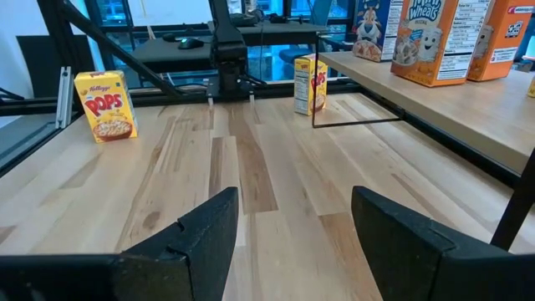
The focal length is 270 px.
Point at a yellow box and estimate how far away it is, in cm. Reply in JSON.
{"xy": [303, 76], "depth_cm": 58.5}
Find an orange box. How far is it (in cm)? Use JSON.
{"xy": [500, 58], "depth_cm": 28.2}
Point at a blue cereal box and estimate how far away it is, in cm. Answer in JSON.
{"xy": [378, 13], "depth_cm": 38.1}
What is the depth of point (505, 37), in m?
0.270
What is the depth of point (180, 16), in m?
3.029
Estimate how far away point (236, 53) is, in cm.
66.2
